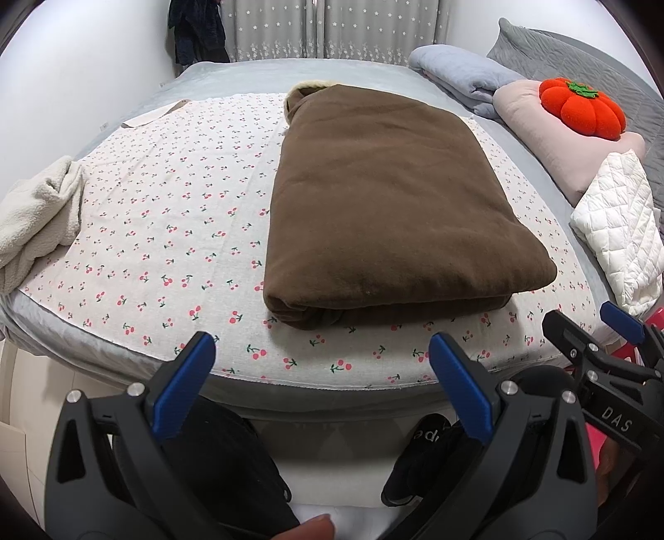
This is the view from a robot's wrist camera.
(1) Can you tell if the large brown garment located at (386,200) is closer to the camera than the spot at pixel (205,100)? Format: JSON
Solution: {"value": true}
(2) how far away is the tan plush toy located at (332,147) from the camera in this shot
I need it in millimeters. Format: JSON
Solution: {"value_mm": null}
